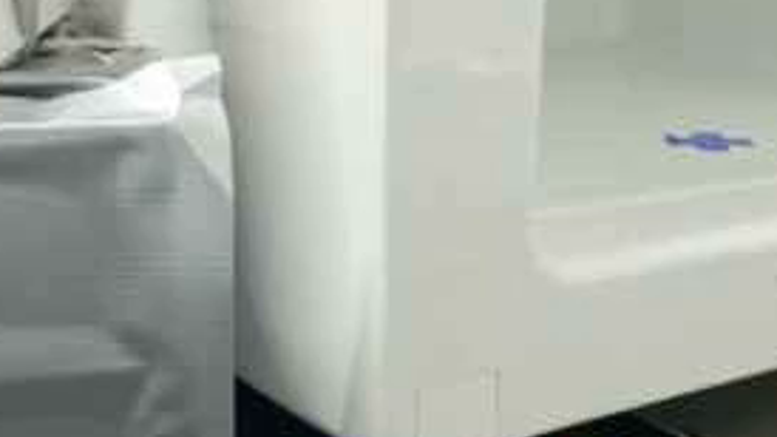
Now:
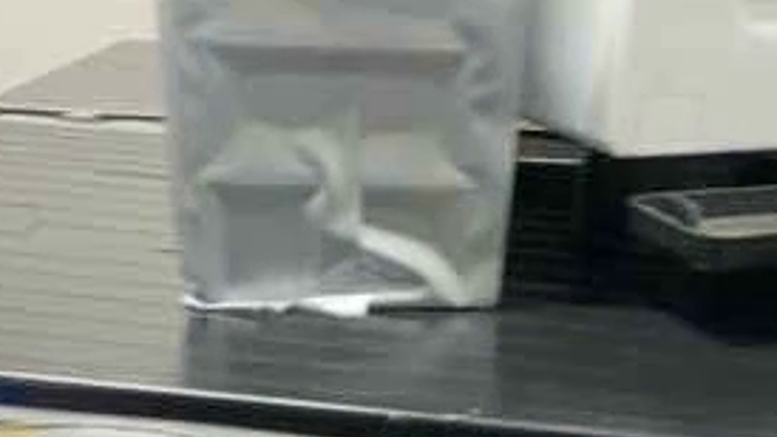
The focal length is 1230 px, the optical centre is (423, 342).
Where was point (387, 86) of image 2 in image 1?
[19, 433]
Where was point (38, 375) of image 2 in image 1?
out of view
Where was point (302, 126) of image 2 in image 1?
out of view
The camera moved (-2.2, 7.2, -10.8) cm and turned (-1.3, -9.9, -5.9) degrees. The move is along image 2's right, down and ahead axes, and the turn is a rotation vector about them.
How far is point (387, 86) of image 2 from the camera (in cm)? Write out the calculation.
Same point in image 1: (19, 433)
Lens distortion: small
With the camera's turn undone = (19, 433) rotated by (1.3, 9.9, 5.9) degrees = (238, 372)
Disparity in y = 372 − 86 = 286 px
Pixels from centre = 372 − 342 = 30 px
Depth = (focal length × move down − pixels from centre × move ahead) / disparity = (1230 × 7.2 − 30 × (-10.8)) / 286 = (8856 − (-324)) / 286 = 9180 / 286 = 32.1 cm
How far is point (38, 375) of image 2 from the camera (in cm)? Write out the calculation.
Same point in image 1: out of view, so can't triangulate
Estimated depth ≈ 29.7 cm
